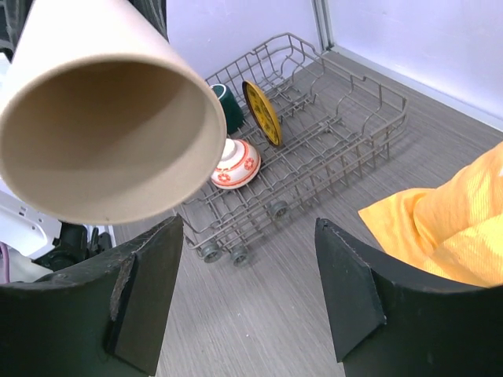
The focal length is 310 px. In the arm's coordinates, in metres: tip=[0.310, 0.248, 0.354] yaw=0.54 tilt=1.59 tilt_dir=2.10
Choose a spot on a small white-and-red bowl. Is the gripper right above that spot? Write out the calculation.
Small white-and-red bowl: at (236, 166)
Spot straight below the gripper: (331, 367)
Error right in the image ~ -0.118 m
Error up in the image ~ 0.334 m
Image right, in the arm's axes = (cos(yaw), sin(yaw)) = (cos(0.54), sin(0.54)) = (0.858, 0.514)
Image up, in the arm's axes = (-sin(yaw), cos(yaw)) = (-0.514, 0.858)
Move = error right * image right + error up * image up = -0.118 * (0.858, 0.514) + 0.334 * (-0.514, 0.858) = (-0.273, 0.226) m
Goal = tip + move = (0.310, 0.248) + (-0.273, 0.226) = (0.037, 0.474) m
Length of the move = sqrt((-0.273)**2 + 0.226**2) = 0.354 m
Lined up (within 0.02 m)? 0.354 >= 0.02, so no
